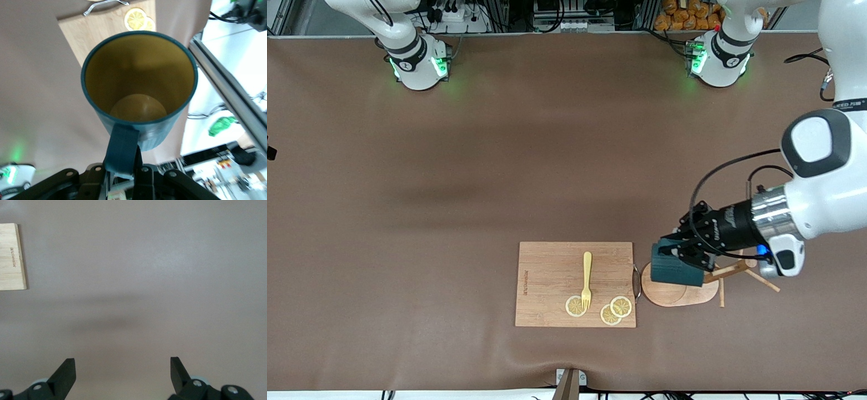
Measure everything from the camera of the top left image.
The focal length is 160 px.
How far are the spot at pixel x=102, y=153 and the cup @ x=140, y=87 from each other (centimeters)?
95.8 centimeters
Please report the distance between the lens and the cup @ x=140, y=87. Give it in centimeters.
19.2 centimeters
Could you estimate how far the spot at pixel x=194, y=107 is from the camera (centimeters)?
87.6 centimeters
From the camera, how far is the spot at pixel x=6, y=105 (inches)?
21.8 inches
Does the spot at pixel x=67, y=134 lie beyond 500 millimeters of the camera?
yes
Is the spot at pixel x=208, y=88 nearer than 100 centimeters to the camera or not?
yes
